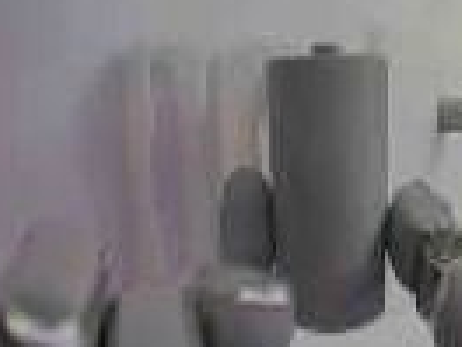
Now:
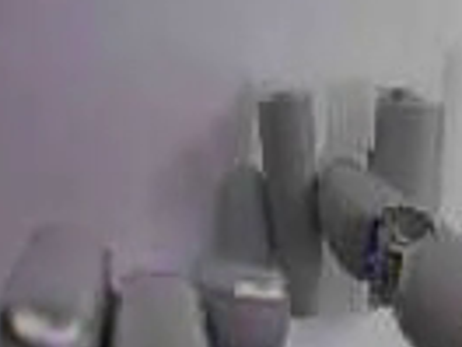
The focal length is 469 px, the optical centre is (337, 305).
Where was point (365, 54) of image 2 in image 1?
[276, 26]
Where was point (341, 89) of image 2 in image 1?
[248, 61]
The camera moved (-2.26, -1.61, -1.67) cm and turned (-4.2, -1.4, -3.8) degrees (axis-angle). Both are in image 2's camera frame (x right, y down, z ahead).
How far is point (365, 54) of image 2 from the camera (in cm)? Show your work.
In image 1: (276, 26)
Lens distortion: too large to triangulate
Estimated depth ≈ 16.3 cm
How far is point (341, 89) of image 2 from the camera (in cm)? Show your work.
In image 1: (248, 61)
Lens distortion: too large to triangulate
Estimated depth ≈ 15.8 cm
